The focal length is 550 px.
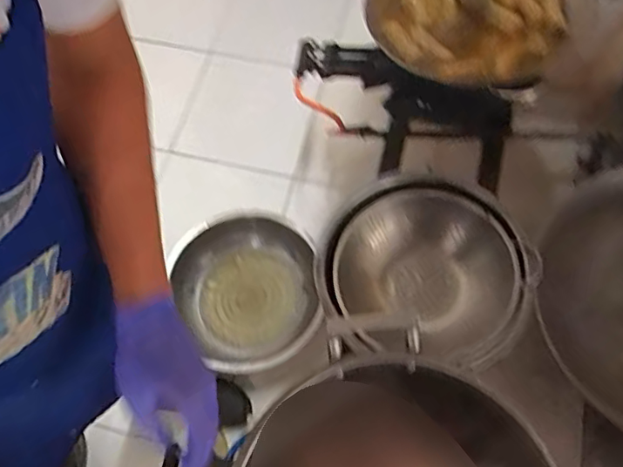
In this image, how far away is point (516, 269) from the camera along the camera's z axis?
1038mm

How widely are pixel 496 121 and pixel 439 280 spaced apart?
38.7cm

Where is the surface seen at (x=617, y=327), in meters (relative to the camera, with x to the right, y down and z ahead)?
(0.740, 0.227, 1.327)

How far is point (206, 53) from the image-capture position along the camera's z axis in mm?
1680

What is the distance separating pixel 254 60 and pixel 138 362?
4.335 ft

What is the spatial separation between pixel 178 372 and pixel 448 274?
72.4 cm

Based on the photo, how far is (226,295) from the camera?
141.5 centimetres

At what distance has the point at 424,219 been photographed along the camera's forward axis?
1.11 meters

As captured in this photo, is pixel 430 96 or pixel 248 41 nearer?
pixel 430 96

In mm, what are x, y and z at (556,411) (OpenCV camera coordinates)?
(538, 392, 1205)

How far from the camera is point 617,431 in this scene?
1117 mm

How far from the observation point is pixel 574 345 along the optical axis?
142.6 cm

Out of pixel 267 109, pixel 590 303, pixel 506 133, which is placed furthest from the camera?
pixel 267 109

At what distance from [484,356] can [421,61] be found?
1.990 ft

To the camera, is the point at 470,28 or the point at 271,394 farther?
the point at 271,394

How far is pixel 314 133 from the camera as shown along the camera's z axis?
5.114 feet

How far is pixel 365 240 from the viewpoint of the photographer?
3.617ft

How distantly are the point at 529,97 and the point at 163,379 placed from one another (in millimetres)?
803

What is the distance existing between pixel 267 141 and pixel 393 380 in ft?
3.05

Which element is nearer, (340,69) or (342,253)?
(342,253)

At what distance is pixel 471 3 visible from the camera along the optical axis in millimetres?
1111

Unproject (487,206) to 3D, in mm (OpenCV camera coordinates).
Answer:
(343, -52, 1070)

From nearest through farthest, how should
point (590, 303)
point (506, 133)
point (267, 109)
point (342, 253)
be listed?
1. point (342, 253)
2. point (506, 133)
3. point (590, 303)
4. point (267, 109)
